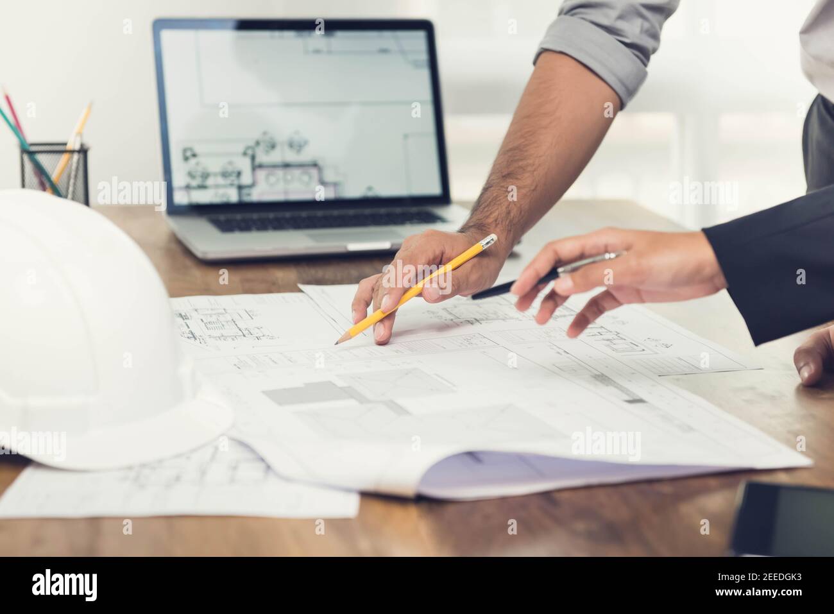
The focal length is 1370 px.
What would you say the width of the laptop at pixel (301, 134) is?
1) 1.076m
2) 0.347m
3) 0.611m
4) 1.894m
2
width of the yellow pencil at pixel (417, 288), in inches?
0.3in
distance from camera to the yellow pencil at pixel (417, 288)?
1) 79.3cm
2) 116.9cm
2
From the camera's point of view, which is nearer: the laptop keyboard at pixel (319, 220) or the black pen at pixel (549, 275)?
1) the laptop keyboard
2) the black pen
2
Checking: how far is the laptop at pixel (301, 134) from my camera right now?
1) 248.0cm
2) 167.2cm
2
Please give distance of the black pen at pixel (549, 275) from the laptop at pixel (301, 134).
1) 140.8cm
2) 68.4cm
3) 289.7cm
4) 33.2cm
2
